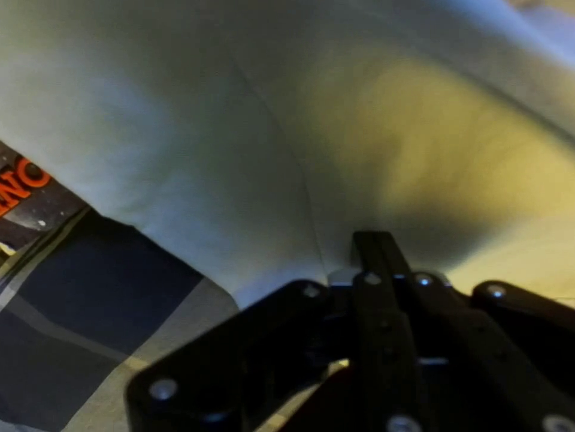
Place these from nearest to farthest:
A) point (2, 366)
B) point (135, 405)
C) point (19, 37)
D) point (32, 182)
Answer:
point (135, 405)
point (19, 37)
point (32, 182)
point (2, 366)

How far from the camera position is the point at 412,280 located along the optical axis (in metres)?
0.128

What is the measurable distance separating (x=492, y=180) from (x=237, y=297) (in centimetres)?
12.0

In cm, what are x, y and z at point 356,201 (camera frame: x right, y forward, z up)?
(2.9, 18.3, 0.6)

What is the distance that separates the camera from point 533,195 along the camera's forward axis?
6.25 inches

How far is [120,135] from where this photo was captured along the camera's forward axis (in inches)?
6.79

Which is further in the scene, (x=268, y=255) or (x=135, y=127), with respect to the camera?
(x=268, y=255)

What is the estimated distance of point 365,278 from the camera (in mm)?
127

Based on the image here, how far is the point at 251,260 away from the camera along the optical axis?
19.9 centimetres

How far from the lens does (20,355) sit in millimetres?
224

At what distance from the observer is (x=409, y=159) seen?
6.49 inches

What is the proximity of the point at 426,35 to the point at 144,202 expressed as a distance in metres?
0.125

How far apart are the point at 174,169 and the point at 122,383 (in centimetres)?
12.7

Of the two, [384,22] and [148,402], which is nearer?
[148,402]

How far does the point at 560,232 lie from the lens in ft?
0.541

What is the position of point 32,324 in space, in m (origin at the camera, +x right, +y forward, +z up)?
(-0.126, 0.217, -0.053)

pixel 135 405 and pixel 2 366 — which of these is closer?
pixel 135 405

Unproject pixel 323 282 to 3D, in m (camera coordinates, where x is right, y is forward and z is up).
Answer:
(0.017, 0.202, -0.030)

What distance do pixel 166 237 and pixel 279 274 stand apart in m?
0.053

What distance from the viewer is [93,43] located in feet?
0.517

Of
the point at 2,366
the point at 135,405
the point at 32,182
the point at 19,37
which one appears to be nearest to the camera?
the point at 135,405

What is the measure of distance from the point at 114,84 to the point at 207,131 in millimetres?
38
